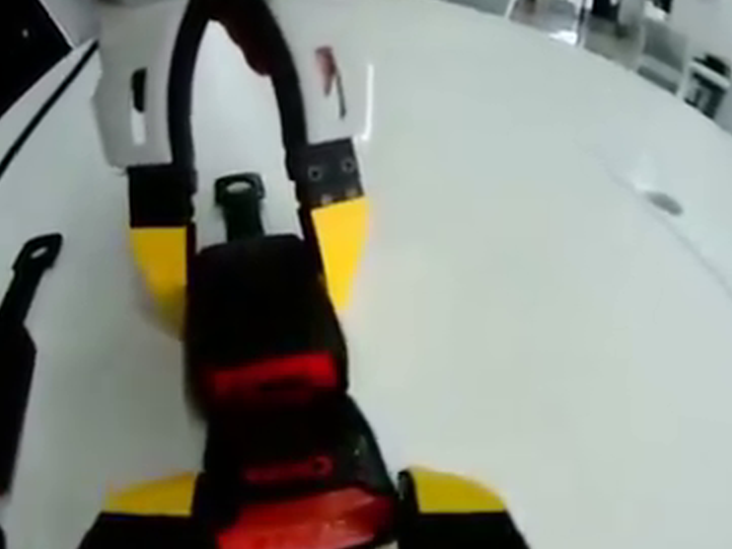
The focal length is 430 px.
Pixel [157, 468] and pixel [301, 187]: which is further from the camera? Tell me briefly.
Of pixel [157, 468] and pixel [301, 187], the more distant from the viewpoint is pixel [301, 187].
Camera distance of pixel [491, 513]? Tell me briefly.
In this image, the depth of pixel [491, 513] is roughly 8.1 cm.
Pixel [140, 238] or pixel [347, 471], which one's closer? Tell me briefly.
In the depth comparison of pixel [347, 471] and pixel [140, 238], the closer one is pixel [347, 471].
